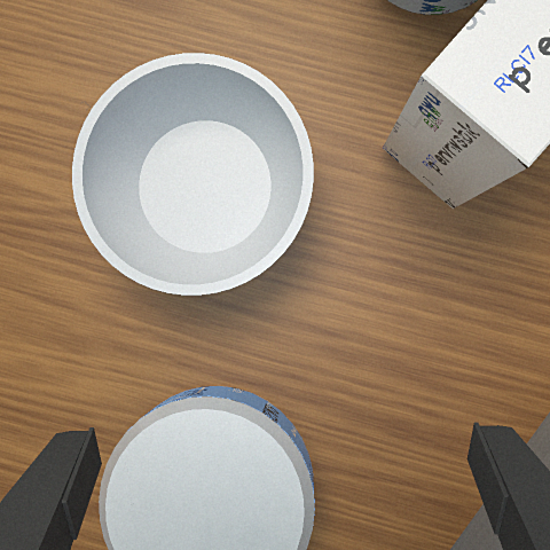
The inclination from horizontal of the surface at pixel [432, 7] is 90°.
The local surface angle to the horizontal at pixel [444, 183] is 90°.
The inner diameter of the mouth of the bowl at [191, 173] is 8.6cm.
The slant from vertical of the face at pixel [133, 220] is 31°.
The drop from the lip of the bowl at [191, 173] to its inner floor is 2.9cm.
